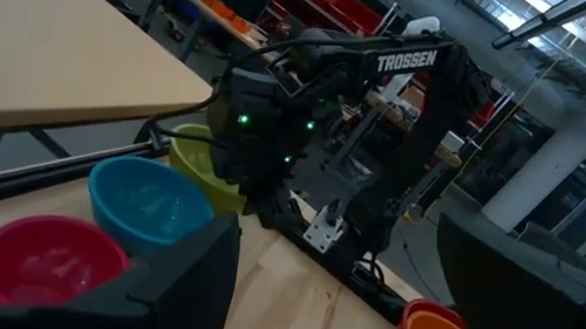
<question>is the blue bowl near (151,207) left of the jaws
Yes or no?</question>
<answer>yes</answer>
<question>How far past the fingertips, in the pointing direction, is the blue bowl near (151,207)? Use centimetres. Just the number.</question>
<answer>34.8</answer>
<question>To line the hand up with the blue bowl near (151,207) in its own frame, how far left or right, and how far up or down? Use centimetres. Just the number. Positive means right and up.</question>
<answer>(-22.1, -16.4)</answer>
